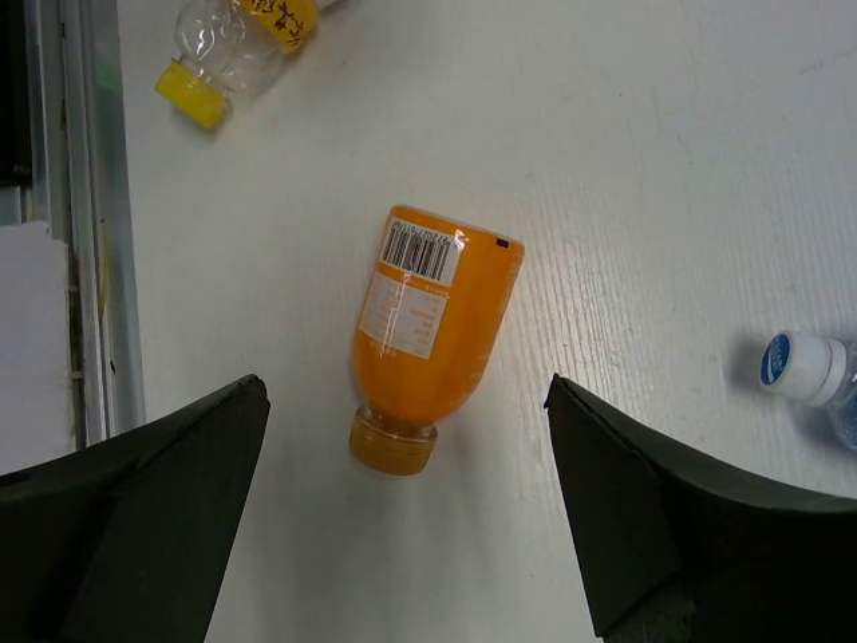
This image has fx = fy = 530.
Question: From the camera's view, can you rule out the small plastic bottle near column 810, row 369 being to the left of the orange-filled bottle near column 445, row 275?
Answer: Yes

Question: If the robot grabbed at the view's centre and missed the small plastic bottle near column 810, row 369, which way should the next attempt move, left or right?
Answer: Right

